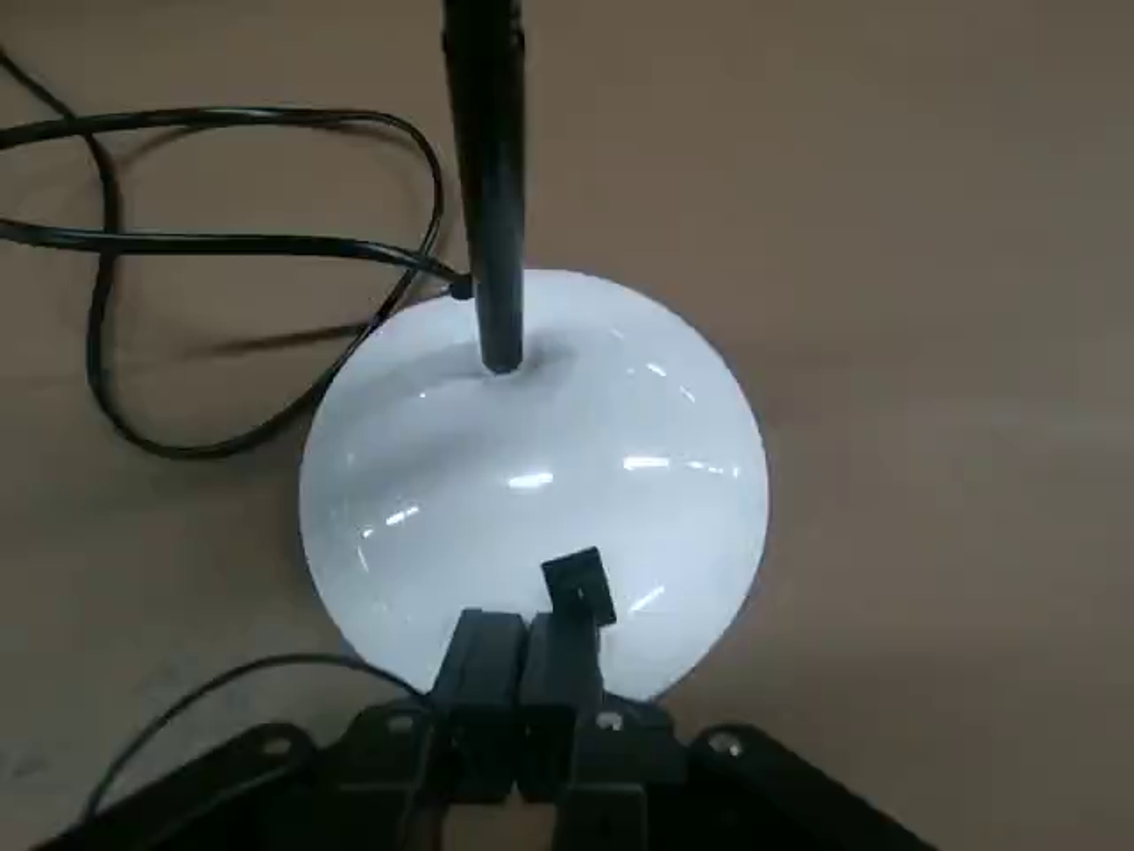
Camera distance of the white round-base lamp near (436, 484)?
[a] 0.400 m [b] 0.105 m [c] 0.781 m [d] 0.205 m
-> d
